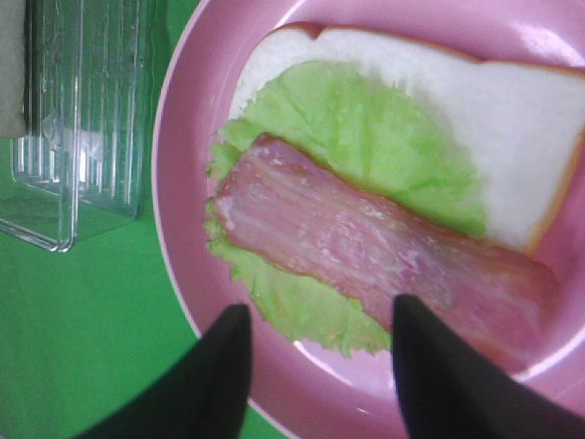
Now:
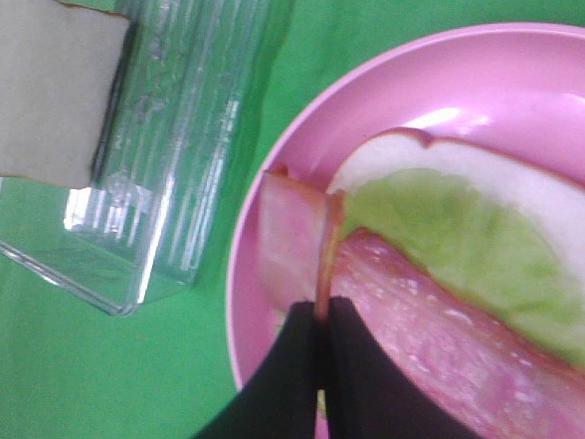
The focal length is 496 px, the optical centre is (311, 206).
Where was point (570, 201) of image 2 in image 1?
[452, 71]
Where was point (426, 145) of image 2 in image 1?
[314, 36]
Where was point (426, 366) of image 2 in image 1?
[337, 257]
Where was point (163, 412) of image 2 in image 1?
[136, 338]
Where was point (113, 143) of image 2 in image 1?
[40, 87]
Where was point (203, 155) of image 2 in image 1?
[122, 85]
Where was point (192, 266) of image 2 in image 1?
[133, 197]
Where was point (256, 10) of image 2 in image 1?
out of view
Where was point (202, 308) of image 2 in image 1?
[150, 237]
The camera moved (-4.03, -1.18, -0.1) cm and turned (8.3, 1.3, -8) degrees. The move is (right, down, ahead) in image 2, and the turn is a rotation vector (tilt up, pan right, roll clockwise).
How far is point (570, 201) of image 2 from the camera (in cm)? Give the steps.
Same point in image 1: (452, 71)
Lens distortion: small
Without the rotation = (452, 71) rotated by (-8.3, -1.3, 8) degrees = (448, 165)
Shift in x = 448 - 570 = -122 px
Pixels from centre = 448 - 311 = 137 px
Depth = (focal length * move right - pixels from centre * move ahead) / shift = (496 * (-4.03) - 137 * (-0.1)) / (-122) = (-1998.88 - (-13.7)) / (-122) = -1985.18 / (-122) = 16.3 cm
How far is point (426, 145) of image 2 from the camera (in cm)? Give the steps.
Same point in image 1: (314, 36)
Lens distortion: small
Without the rotation = (314, 36) rotated by (-8.3, -1.3, 8) degrees = (321, 114)
Shift in x = 321 - 426 = -105 px
Pixels from centre = 321 - 311 = 10 px
Depth = (focal length * move right - pixels from centre * move ahead) / shift = (496 * (-4.03) - 10 * (-0.1)) / (-105) = (-1998.88 - (-1)) / (-105) = -1997.88 / (-105) = 19.0 cm
